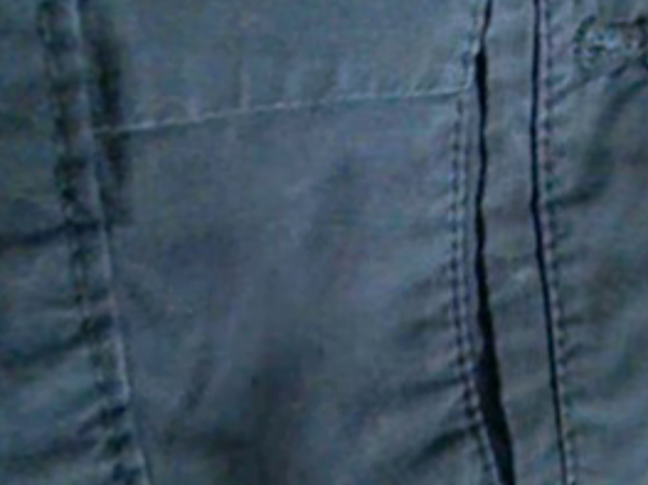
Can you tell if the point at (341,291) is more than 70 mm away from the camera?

Yes.

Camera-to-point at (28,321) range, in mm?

84 mm.

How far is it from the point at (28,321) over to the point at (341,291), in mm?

41 mm.

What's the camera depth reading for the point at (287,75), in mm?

98 mm.

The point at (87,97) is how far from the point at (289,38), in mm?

25 mm.

